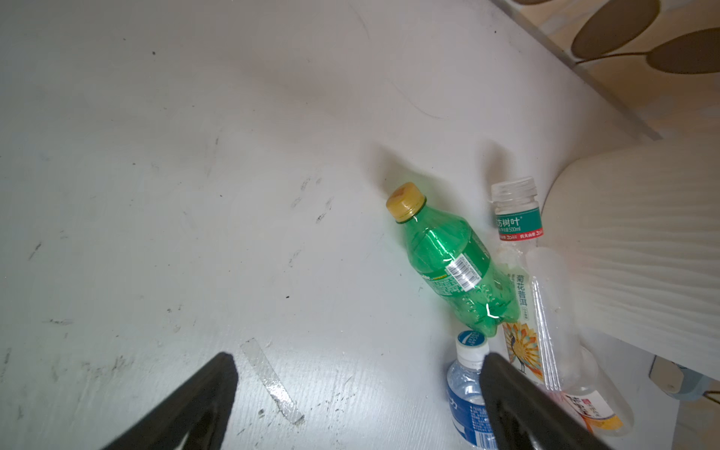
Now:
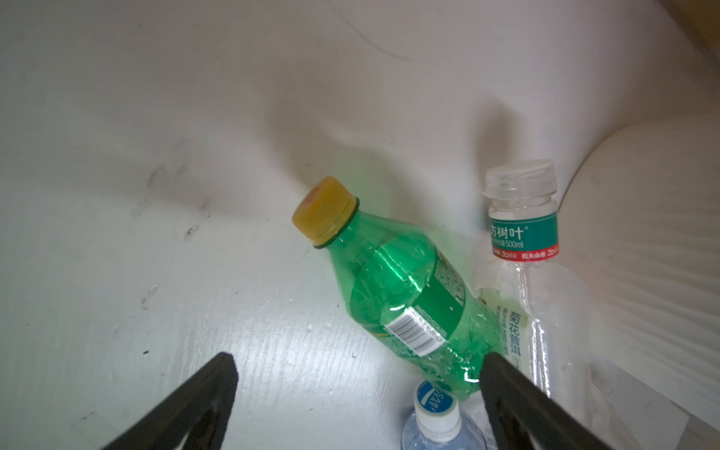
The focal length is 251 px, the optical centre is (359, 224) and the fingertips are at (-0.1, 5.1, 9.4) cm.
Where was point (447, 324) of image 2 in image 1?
[481, 268]
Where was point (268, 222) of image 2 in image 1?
[362, 214]
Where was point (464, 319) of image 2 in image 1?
[490, 270]
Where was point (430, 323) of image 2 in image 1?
[472, 265]
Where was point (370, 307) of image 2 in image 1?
[432, 258]
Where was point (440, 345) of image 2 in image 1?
[477, 283]
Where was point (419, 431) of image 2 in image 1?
[459, 364]
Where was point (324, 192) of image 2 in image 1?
[408, 190]
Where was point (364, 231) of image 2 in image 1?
[428, 214]
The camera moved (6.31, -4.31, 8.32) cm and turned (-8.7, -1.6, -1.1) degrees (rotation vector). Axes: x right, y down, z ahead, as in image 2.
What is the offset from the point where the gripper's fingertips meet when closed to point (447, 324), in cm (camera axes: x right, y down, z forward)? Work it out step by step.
Match in image 1: (481, 268)
Lens distortion: small
Without the rotation = (481, 268) rotated by (8.7, 1.6, 1.1) degrees = (487, 232)
Shift in y = 232 − 324 = -92 px
Pixels from centre = 232 − 224 = 8 px
Depth = (focal length × move down − pixels from centre × move ahead) / shift = (251 × (-4.31) − 8 × 8.32) / (-92) = (-1081.81 − 66.56) / (-92) = -1148.37 / (-92) = 12.5 cm
Right of the camera ≈ 4.4 cm
Down from the camera ≈ 4.6 cm
From the fingertips = (right, down, depth) − fingertips = (4.4, 4.6, 12.5) − (-0.1, 5.1, 9.4) = (4.5, -0.5, 3.1) cm
Is that point where the fingertips would close? no
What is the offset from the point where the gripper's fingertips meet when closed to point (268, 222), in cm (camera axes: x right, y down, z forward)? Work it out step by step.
Match in image 1: (362, 214)
Lens distortion: small
Without the rotation = (362, 214) rotated by (8.7, 1.6, 1.1) degrees = (370, 175)
Shift in x = 370 − 268 = 102 px
Pixels from centre = 370 − 359 = 11 px
Depth = (focal length × move right − pixels from centre × move ahead) / shift = (251 × 6.31 − 11 × 8.32) / 102 = (1583.81 − 91.52) / 102 = 1492.29 / 102 = 14.6 cm
Right of the camera = (x − centre x) × depth / focal length = (268 − 359) × 14.6 / 251 = -5.3 cm
Down from the camera = (y − centre y) × depth / focal length = (222 − 224) × 14.6 / 251 = -0.1 cm
From the fingertips = (right, down, depth) − fingertips = (-5.3, -0.1, 14.6) − (-0.1, 5.1, 9.4) = (-5.2, -5.2, 5.2) cm
Is that point where the fingertips would close? no
